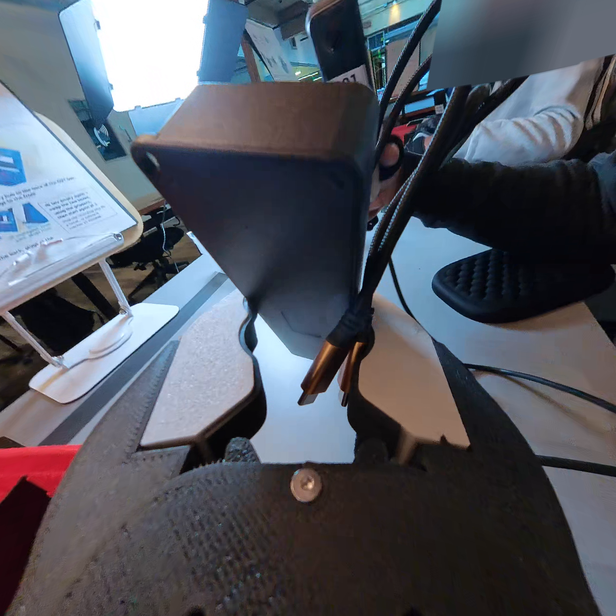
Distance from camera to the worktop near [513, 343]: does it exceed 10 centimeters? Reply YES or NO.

YES.

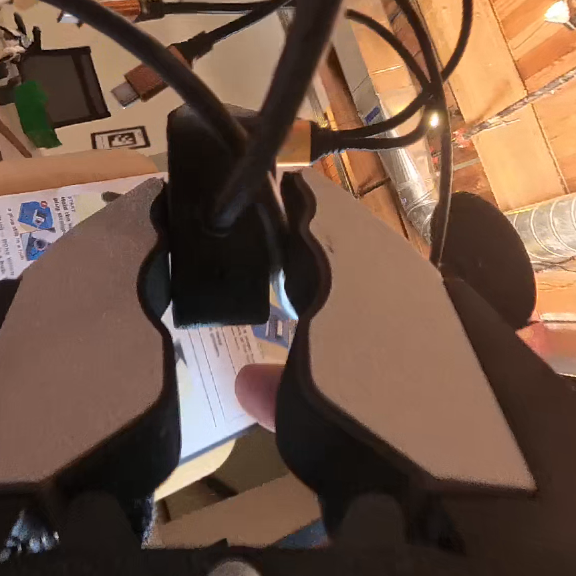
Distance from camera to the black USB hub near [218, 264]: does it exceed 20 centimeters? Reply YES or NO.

NO.

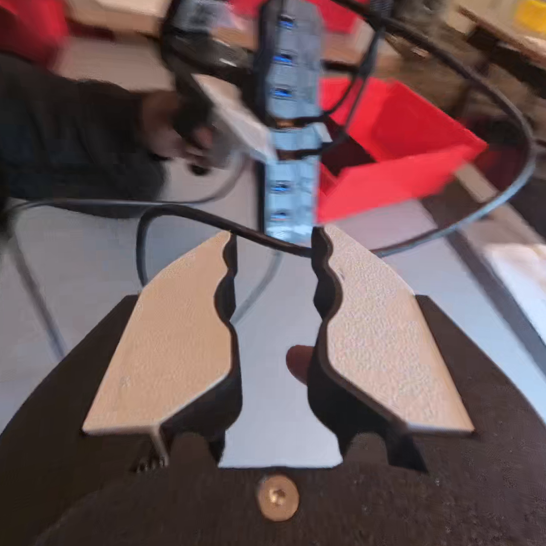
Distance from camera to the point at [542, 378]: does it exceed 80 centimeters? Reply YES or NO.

NO.

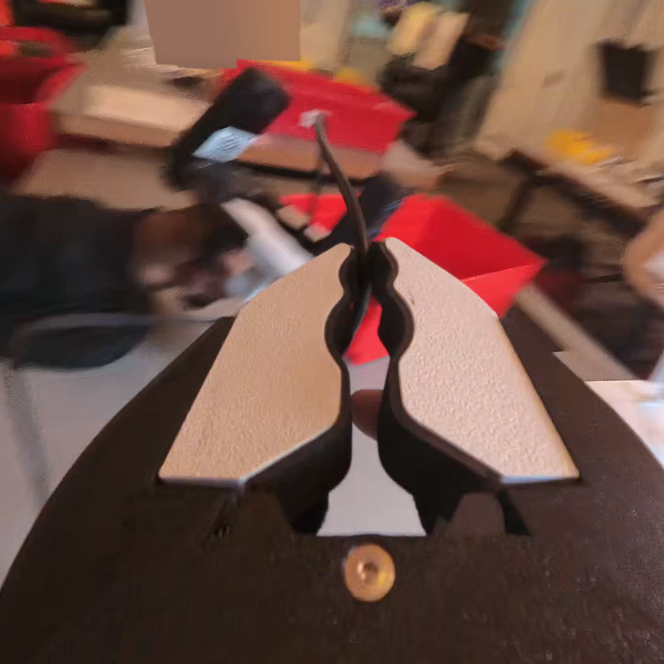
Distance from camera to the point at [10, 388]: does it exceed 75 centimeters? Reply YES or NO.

NO.

